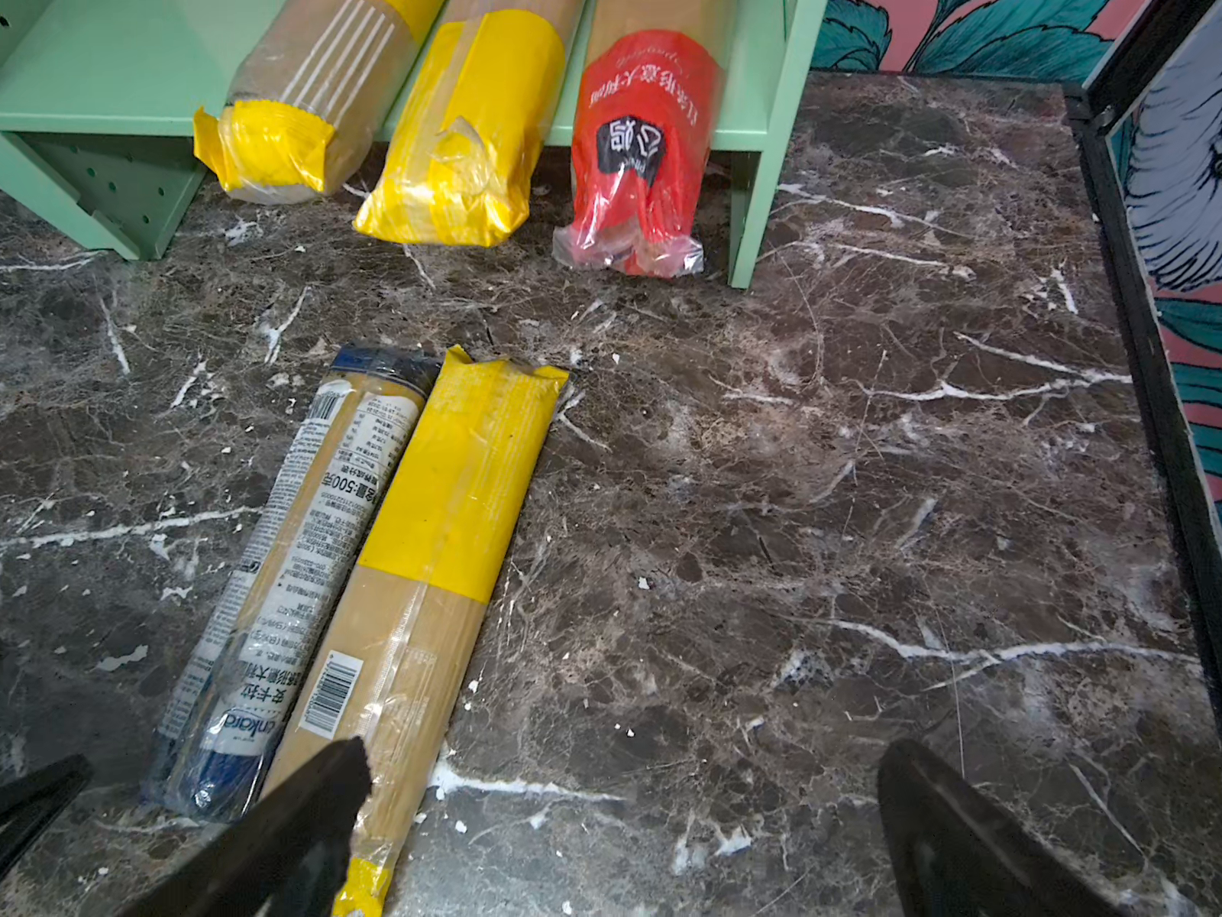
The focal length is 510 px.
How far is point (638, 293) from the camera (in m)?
0.403
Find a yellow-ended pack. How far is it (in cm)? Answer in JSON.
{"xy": [450, 196], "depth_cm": 23.4}
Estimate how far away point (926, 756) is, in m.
0.084
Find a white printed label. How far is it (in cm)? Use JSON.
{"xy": [282, 638], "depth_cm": 28.8}
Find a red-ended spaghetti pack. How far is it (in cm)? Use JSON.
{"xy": [659, 43], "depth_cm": 24.1}
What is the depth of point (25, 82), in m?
0.325
